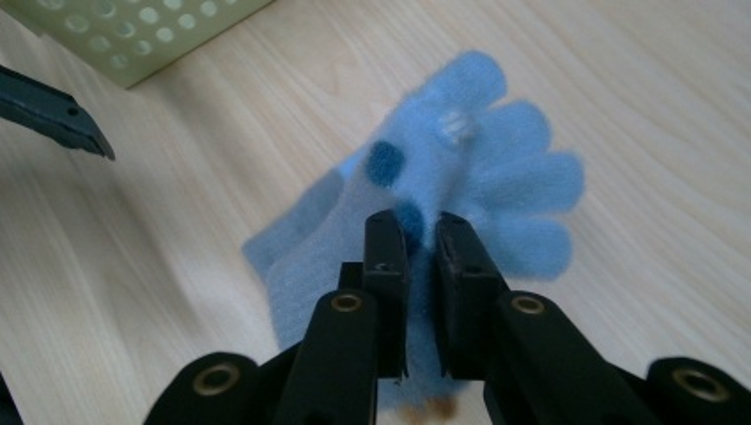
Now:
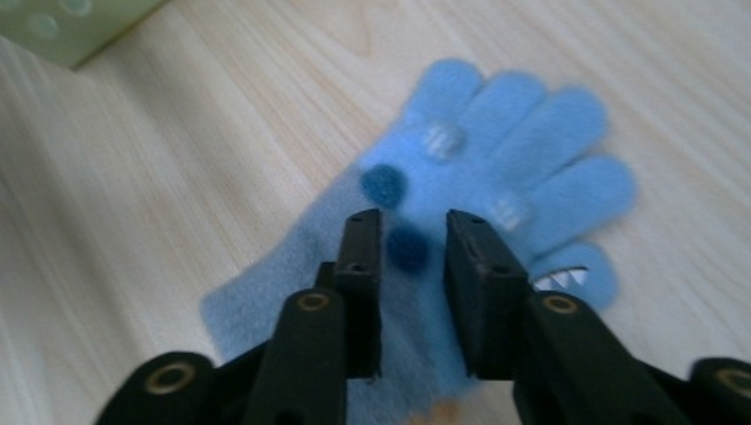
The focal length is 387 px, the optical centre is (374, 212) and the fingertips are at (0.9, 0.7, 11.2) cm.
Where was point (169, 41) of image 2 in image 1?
[199, 75]
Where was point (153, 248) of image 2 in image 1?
[187, 212]
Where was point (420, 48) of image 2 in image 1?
[370, 92]
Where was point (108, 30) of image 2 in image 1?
[157, 65]
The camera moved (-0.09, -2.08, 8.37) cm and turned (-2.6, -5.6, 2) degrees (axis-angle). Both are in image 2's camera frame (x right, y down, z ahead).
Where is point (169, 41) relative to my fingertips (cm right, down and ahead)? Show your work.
In image 1: (199, 75)
Lens distortion: small
Corrected for the turn = (199, 75) rotated by (2.6, 5.6, -2) degrees = (236, 66)
Shift in x = 236 - 169 = 67 px
Pixels from centre = 236 - 374 = -138 px
Depth = (focal length × move right - pixels from centre × move ahead) / shift = (387 × (-0.09) - (-138) × 8.37) / 67 = (-34.83 - (-1155.06)) / 67 = 1120.23 / 67 = 16.7 cm
Right of the camera ≈ -9.0 cm
Down from the camera ≈ -7.5 cm
Offset = (right, down, depth) - fingertips = (-9.0, -7.5, 16.7) - (0.9, 0.7, 11.2) = (-9.9, -8.2, 5.5) cm
Between the fingers? no
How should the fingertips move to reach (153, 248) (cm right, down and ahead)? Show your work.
In image 1: (187, 212)
Lens distortion: small
Corrected for the turn = (187, 212) rotated by (2.6, 5.6, -2) degrees = (231, 200)
Shift in x = 231 - 153 = 78 px
Pixels from centre = 231 - 374 = -143 px
Depth = (focal length × move right - pixels from centre × move ahead) / shift = (387 × (-0.09) - (-143) × 8.37) / 78 = (-34.83 - (-1196.91)) / 78 = 1162.08 / 78 = 14.9 cm
Right of the camera = (x - centre x) × depth / focal length = (153 - 374) × 14.9 / 387 = -8.5 cm
Down from the camera = (y - centre y) × depth / focal length = (248 - 212) × 14.9 / 387 = 1.4 cm
Offset = (right, down, depth) - fingertips = (-8.5, 1.4, 14.9) - (0.9, 0.7, 11.2) = (-9.4, 0.7, 3.7) cm
Between the fingers? no
